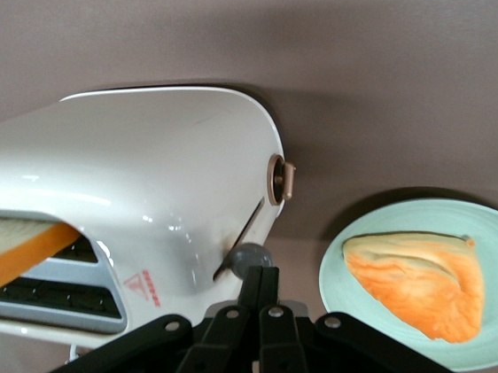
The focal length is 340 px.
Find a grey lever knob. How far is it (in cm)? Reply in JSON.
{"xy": [249, 258], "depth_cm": 17.7}
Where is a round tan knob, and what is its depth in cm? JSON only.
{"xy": [280, 180], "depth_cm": 26.2}
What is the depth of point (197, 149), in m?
0.196
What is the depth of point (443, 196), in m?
0.287
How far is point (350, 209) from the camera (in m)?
0.313
